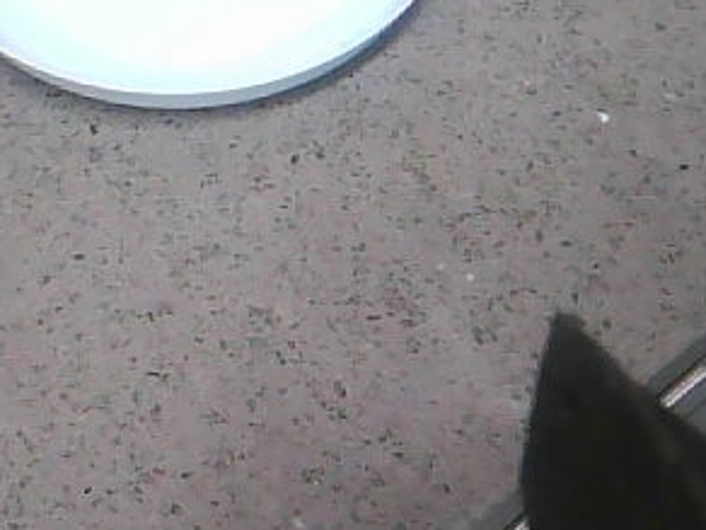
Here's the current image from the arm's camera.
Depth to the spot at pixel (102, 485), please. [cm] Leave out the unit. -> 30.2
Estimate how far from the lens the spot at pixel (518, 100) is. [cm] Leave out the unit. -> 36.9
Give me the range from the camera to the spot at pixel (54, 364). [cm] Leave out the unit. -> 31.6
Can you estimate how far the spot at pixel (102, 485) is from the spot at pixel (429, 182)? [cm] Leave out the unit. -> 12.7
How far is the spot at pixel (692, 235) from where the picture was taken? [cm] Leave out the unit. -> 35.0
